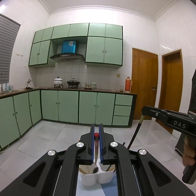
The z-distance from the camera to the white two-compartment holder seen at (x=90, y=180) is 0.26 meters.
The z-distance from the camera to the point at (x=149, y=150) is 1.15 meters.
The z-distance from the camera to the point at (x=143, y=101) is 2.42 meters.
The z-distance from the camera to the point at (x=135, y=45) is 2.15 meters.
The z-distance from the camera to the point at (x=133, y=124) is 2.13 meters.
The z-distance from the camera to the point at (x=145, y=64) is 2.24 meters.
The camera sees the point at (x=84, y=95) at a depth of 1.84 meters.
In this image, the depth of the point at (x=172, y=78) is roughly 1.85 meters.
